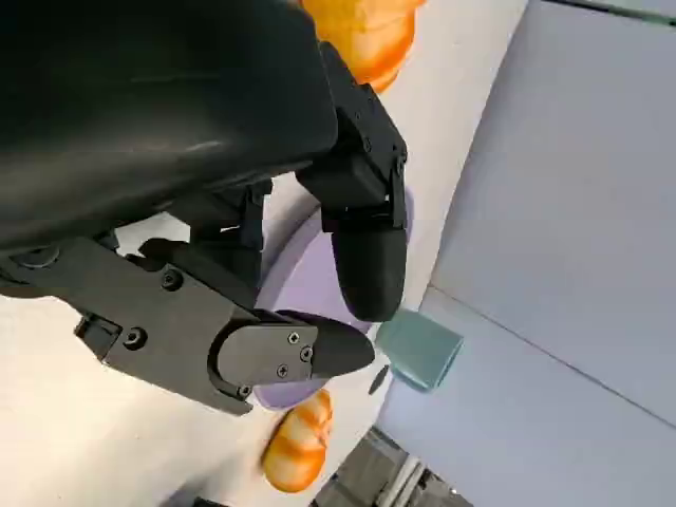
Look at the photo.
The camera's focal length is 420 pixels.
Operator: Depth of the spot at pixel x=615, y=142 from the viewer? (Unit: centimeters) Number only.
Robot: 41.8
Operator: Depth of the spot at pixel x=552, y=154 from the viewer? (Unit: centimeters) Number only.
Robot: 46.0
Operator: Depth of the spot at pixel x=541, y=456 from the viewer? (Unit: centimeters) Number only.
Robot: 58.9
Operator: Depth of the spot at pixel x=479, y=342 from the viewer? (Unit: centimeters) Number only.
Robot: 60.2
Operator: Depth of the spot at pixel x=545, y=183 from the viewer? (Unit: centimeters) Number only.
Robot: 47.5
Operator: Depth of the spot at pixel x=363, y=482 from the viewer? (Unit: centimeters) Number only.
Robot: 260.7
